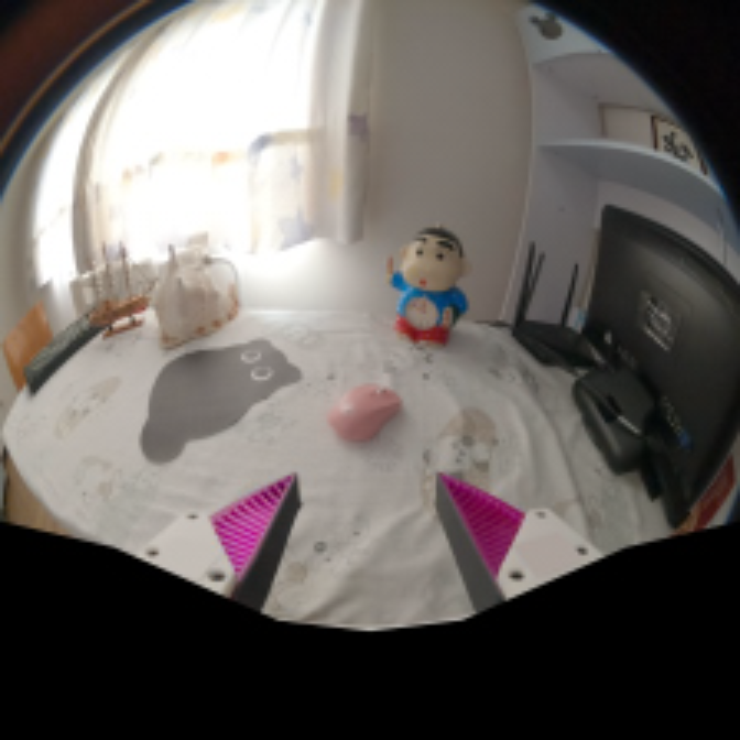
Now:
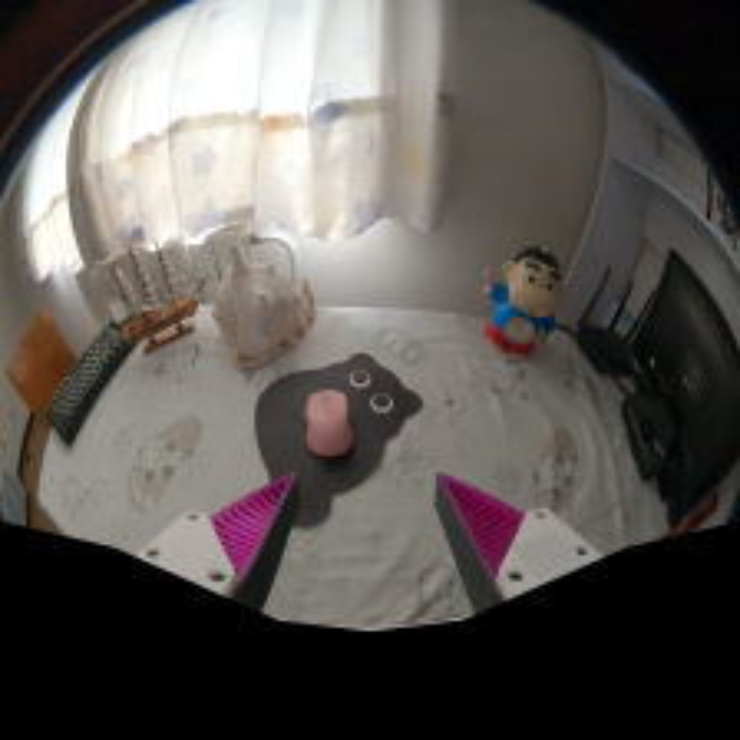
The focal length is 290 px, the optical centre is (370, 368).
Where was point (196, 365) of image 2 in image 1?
[134, 345]
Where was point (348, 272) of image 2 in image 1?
[288, 293]
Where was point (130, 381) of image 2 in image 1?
[87, 355]
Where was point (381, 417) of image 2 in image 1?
[256, 384]
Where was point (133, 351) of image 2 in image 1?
[96, 336]
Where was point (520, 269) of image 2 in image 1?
[412, 247]
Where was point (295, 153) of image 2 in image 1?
[236, 181]
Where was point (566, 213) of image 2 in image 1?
[498, 215]
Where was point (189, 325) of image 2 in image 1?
[141, 319]
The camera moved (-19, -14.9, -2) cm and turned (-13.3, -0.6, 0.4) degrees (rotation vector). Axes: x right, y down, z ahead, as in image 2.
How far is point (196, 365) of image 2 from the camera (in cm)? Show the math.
Match in image 1: (134, 345)
Lens distortion: too large to triangulate
Depth by eye ≈ 47.4 cm
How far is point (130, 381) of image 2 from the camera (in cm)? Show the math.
Match in image 1: (87, 355)
Lens distortion: too large to triangulate
Depth by eye ≈ 42.5 cm
